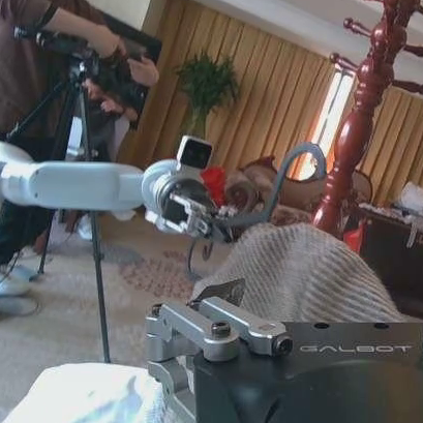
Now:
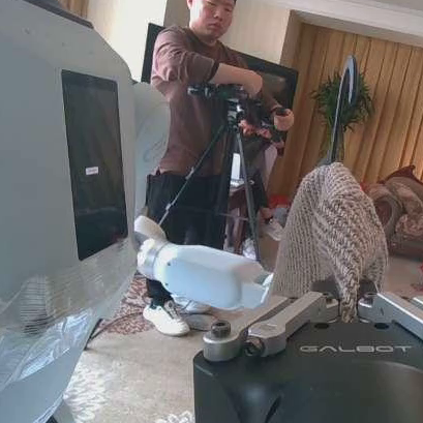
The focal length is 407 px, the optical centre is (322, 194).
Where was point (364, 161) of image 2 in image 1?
[226, 146]
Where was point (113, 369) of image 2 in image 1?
out of view
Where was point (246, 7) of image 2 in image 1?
out of view
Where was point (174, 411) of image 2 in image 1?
out of view
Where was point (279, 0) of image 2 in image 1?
out of view
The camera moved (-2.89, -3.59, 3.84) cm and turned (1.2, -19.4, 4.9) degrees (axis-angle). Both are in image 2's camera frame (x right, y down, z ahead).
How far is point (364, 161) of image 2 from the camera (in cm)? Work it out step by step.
Match in image 1: (226, 146)
Lens distortion: small
Corrected for the turn = (226, 146) rotated by (-1.2, 19.4, -4.9) degrees = (362, 158)
Shift in y = 158 - 161 = -3 px, too small to triangulate
Depth ≈ 509.4 cm
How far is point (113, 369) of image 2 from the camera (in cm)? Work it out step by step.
Match in image 1: out of view, so can't triangulate
Depth ≈ 163.0 cm
